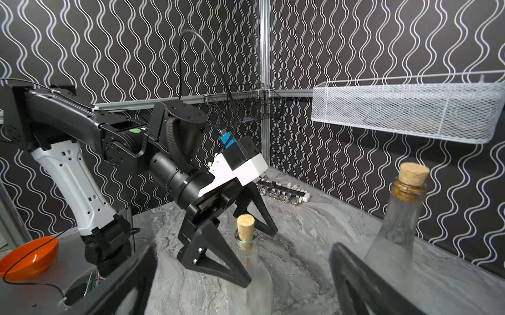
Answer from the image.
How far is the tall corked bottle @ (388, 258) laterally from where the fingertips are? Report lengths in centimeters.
Right 17.5cm
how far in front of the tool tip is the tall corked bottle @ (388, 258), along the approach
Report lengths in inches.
3.1in
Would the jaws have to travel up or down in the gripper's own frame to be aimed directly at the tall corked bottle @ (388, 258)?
Down
